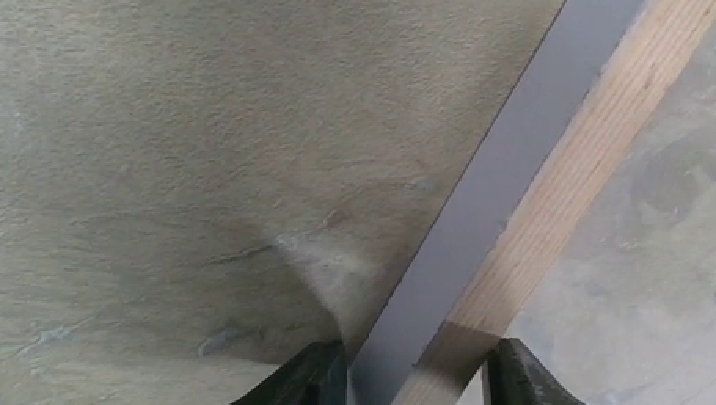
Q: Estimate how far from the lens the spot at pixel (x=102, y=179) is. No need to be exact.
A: Approximately 0.12 m.
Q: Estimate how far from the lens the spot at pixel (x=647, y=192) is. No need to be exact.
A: Approximately 0.15 m.
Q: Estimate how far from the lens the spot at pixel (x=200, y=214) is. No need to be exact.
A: Approximately 0.13 m.
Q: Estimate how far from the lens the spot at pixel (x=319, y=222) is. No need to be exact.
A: Approximately 0.13 m.
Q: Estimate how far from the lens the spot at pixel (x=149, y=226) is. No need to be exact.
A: Approximately 0.13 m.
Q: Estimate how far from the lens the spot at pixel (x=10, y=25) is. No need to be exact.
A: Approximately 0.11 m.
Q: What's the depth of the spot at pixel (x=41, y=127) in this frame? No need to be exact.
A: I'd say 0.11 m.
